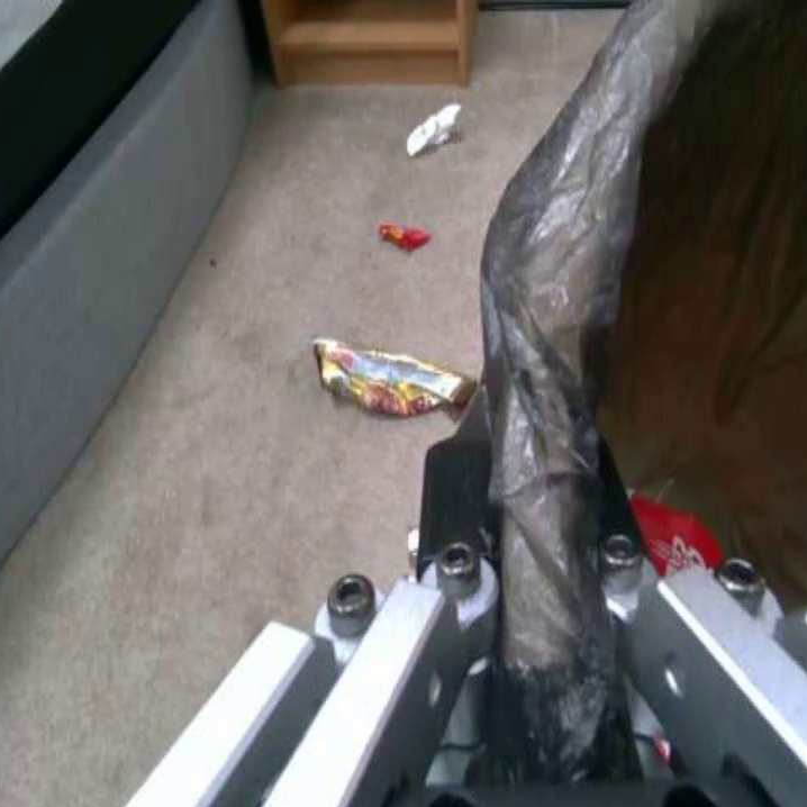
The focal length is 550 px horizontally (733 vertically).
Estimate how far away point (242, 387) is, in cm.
73.1
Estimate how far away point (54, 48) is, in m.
0.617
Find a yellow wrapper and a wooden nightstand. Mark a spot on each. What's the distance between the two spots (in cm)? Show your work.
Yellow wrapper: pixel (388, 383), depth ≈ 69.0 cm
Wooden nightstand: pixel (324, 41), depth ≈ 113.6 cm
Difference in the image plane ≈ 58.4 cm
Depth difference = 113.6 − 69.0 = 44.6 cm
Straight-line distance = √(difference in the image plane² + depth difference²) = √(58.4² + 44.6²) = 73.5 cm
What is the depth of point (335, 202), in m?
0.942
